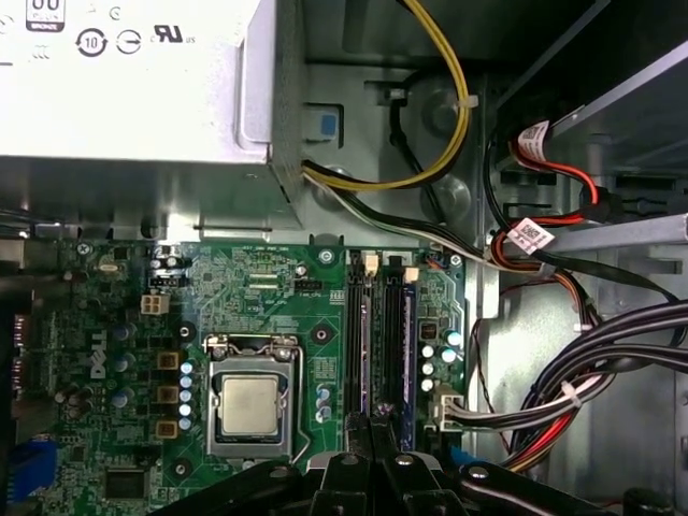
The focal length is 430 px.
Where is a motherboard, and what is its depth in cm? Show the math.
Location: (204, 360)
Edges: (44, 377), (463, 385)
Apparent size = sqrt((463 - 44)^2 + (385 - 377)^2) = 419 px
Physical size ≈ 23.2 cm
Depth = focal length * physical size / apparent size = 430 * 23.2 / 419 = 23.8 cm
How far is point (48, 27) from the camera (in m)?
0.10
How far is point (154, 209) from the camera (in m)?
0.18
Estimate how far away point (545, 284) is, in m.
0.26
